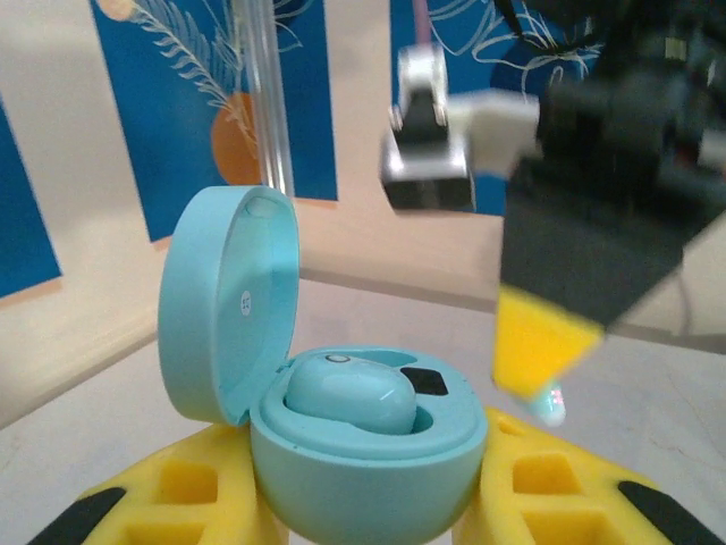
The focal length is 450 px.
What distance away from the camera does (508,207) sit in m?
0.155

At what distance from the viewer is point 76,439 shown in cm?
45.7

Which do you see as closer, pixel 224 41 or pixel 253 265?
pixel 253 265

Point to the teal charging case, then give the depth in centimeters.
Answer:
(363, 455), 5.9 centimeters

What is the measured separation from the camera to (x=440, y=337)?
0.601 m

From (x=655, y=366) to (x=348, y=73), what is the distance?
1.940ft

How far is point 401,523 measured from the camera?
0.198 feet

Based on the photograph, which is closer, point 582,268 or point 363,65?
point 582,268

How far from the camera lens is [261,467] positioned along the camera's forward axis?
0.216 feet

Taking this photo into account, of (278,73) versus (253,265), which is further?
(278,73)

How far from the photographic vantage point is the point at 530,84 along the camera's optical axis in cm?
58.8

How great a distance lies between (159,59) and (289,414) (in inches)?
26.83

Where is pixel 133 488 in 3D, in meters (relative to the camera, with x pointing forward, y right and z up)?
(0.062, -0.033, -0.031)

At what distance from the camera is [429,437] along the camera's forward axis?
63 millimetres

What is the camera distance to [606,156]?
0.140 m

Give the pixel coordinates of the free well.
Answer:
[393,358]

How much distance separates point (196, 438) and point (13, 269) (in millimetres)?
552

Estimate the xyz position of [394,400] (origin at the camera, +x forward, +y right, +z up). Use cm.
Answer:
(6.8, 0.5, -2.0)

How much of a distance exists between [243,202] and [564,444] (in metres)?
0.064
